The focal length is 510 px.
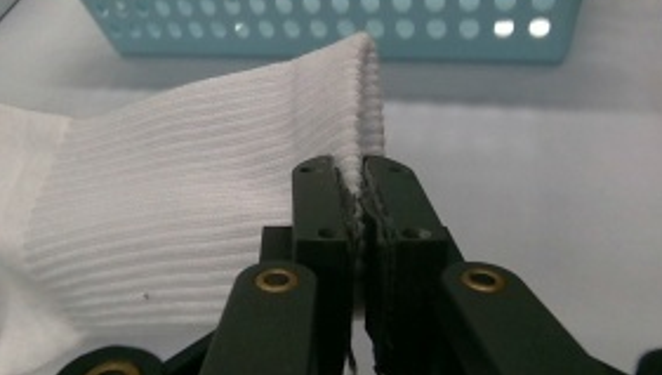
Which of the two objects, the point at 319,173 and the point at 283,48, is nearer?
the point at 319,173

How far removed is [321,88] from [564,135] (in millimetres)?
117

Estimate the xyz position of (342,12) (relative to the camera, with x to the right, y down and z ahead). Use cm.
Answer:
(0.5, -8.5, 24.8)

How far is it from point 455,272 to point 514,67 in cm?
20.0

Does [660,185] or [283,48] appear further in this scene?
[283,48]

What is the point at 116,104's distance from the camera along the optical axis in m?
0.295

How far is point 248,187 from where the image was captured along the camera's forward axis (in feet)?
0.512

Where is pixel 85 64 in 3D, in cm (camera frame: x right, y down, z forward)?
(-16.3, -8.1, 32.9)

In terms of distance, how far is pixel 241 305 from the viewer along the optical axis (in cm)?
6.6

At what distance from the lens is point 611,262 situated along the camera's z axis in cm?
18.1

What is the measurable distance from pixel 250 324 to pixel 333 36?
221 millimetres

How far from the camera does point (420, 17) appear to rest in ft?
0.782

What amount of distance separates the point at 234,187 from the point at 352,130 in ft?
0.150

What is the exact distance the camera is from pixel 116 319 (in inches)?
6.28

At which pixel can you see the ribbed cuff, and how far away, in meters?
(352, 112), 0.138 meters

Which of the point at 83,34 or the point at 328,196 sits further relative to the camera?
the point at 83,34

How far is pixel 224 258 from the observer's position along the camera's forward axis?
5.49 inches

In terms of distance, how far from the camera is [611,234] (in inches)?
7.39
